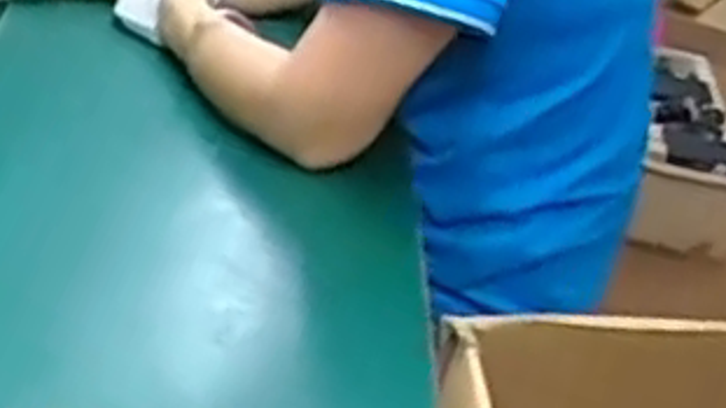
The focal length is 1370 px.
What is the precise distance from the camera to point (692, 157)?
1.603 metres

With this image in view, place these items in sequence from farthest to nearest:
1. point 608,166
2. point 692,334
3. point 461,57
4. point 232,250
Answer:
point 608,166 > point 461,57 > point 232,250 > point 692,334

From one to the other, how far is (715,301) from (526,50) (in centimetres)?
78.3

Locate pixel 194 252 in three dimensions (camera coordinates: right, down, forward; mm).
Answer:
(-105, 31, 849)

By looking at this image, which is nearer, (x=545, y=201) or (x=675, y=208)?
(x=545, y=201)

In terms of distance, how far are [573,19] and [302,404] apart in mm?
336

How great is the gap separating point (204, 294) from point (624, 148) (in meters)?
0.385

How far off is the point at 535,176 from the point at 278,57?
0.210 meters

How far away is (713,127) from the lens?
1.666 meters

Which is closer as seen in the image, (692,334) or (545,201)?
(692,334)

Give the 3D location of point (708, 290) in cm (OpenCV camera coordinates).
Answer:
(39.7, 9.9, 162.8)

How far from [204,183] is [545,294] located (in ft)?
0.986

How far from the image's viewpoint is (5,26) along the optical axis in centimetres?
117.7

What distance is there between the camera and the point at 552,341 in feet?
2.486

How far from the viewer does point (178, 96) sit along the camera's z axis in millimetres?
1060

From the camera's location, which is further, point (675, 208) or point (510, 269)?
point (675, 208)

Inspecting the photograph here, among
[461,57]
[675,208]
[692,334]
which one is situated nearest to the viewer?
[692,334]

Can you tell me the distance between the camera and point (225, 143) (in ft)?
3.310

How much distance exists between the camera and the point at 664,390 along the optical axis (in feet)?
2.538

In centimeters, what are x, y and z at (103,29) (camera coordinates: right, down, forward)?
(-22.6, -15.3, 118.0)

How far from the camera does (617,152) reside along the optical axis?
1.052 meters

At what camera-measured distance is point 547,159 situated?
1027 mm

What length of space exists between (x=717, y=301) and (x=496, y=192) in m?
0.693
